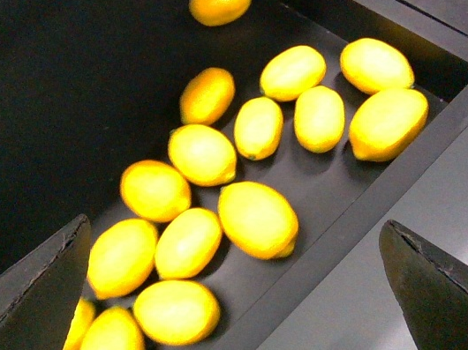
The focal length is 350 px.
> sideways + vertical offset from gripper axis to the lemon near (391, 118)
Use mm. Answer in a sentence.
The in-plane displacement from the gripper axis to the lemon near (391, 118) amounts to 170 millimeters to the right and 71 millimeters down.
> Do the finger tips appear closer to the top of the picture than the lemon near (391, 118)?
No.
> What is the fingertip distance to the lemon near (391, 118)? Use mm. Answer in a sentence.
From the end effector fingertips to the lemon near (391, 118) it is 296 millimeters.
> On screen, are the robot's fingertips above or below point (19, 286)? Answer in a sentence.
The robot's fingertips appear above point (19, 286) in the image.
